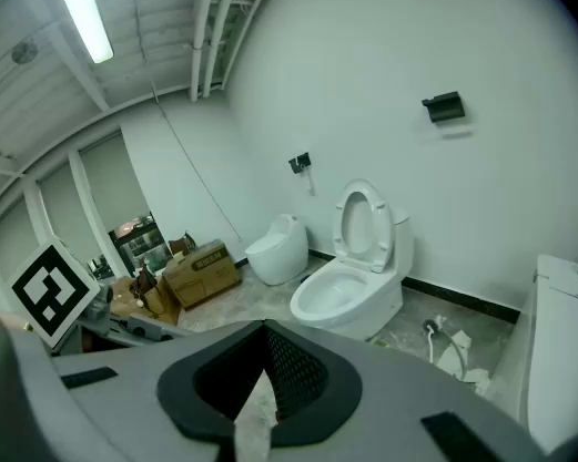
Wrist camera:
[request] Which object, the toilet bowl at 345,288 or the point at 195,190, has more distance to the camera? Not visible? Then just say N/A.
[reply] The point at 195,190
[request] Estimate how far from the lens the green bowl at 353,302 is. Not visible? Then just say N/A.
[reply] N/A
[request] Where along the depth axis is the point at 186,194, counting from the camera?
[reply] ~1.96 meters
